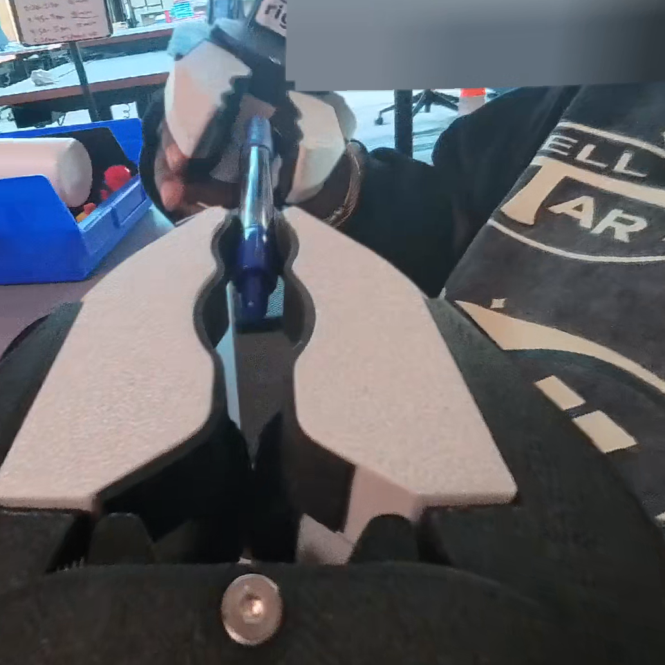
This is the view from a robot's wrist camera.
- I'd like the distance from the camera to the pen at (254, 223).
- The distance from the camera to the pen at (254, 223) is 12.3 cm.
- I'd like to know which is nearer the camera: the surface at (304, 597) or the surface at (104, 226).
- Between the surface at (104, 226) and the surface at (304, 597), the nearer to the camera turns out to be the surface at (304, 597).
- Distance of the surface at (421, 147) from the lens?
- Relative to the camera, the surface at (421, 147) sits at a depth of 254.3 cm.
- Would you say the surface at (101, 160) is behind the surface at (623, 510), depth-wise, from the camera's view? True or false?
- True.
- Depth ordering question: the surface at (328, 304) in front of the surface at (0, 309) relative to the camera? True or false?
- True.
